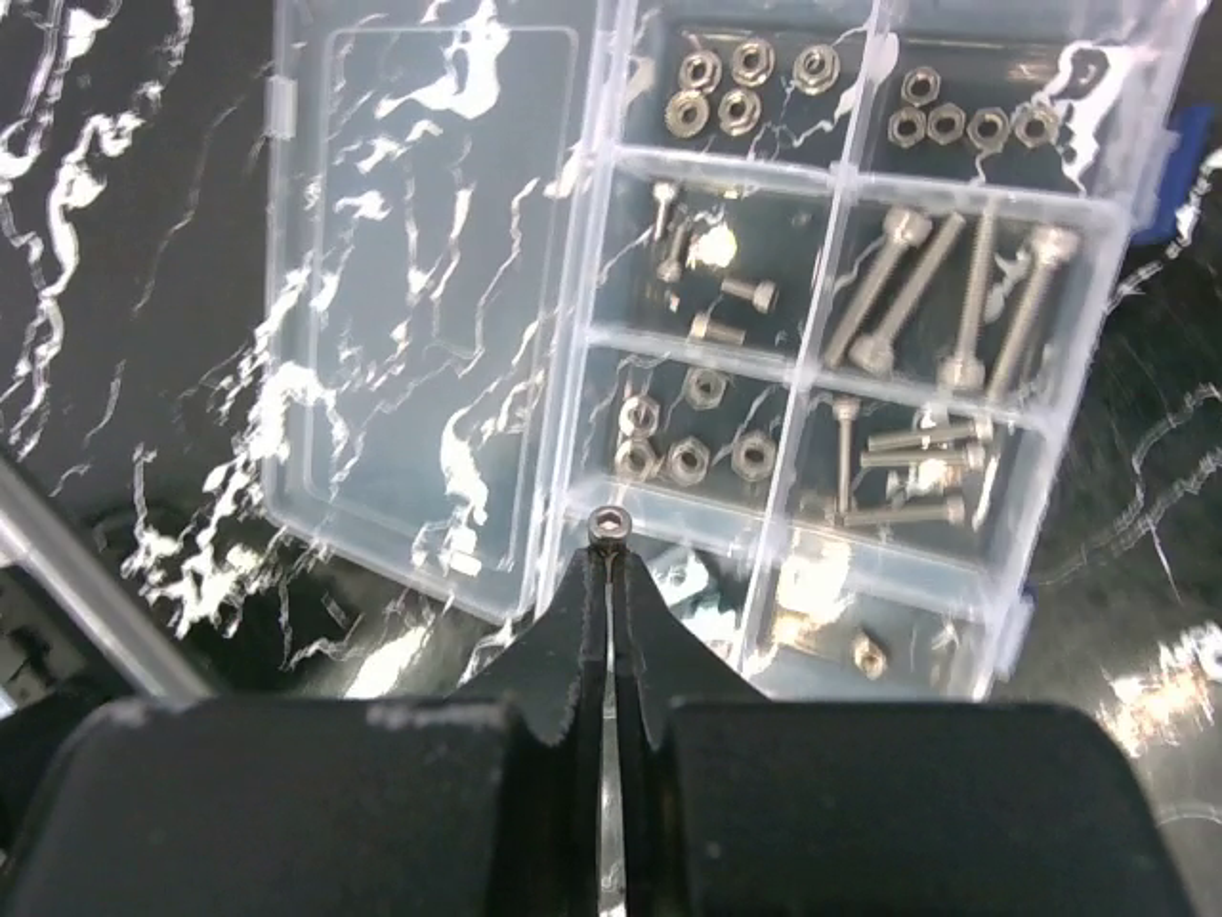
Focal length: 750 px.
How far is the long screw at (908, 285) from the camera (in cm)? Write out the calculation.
Actual span ≈ 4.2 cm
Opposite edges: (865, 370), (934, 236)
Span in pixels = √((934 - 865)² + (370 - 236)²) = 151 px
Depth = focal length × actual span / span in pixels = 750 × 4.2 / 151 = 20.9 cm
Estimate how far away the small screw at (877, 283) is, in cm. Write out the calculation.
Actual span ≈ 4.8 cm
Opposite edges: (835, 368), (914, 211)
Span in pixels = √((914 - 835)² + (368 - 211)²) = 176 px
Depth = focal length × actual span / span in pixels = 750 × 4.8 / 176 = 20.5 cm
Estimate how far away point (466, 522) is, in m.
0.288
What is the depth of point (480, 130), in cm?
25.6
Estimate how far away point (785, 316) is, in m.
0.232
